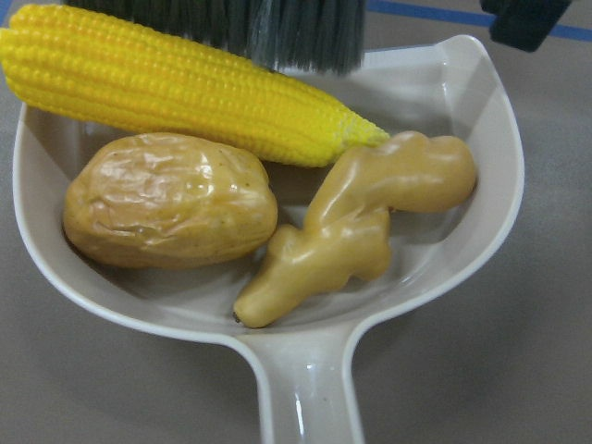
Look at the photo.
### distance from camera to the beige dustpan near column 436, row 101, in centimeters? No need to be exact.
25 cm

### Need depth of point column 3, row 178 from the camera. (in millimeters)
226 mm

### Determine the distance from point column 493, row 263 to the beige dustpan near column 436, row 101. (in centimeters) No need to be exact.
10 cm

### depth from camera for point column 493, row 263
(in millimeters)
220 mm

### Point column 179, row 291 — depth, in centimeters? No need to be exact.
21 cm

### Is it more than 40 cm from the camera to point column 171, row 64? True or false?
false

